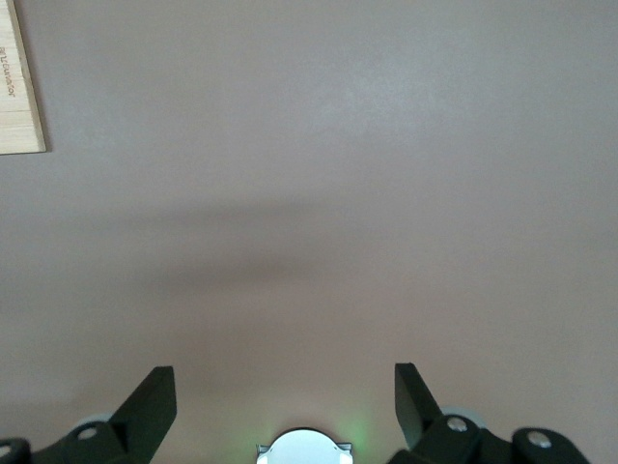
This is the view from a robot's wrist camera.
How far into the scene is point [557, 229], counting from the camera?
Its depth is about 0.622 m.
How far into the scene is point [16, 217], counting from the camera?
Its depth is about 0.642 m.
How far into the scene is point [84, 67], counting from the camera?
Its depth is about 0.579 m.
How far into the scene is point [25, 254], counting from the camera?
Its depth is about 0.658 m.
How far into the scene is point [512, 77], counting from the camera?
Its depth is about 0.567 m.
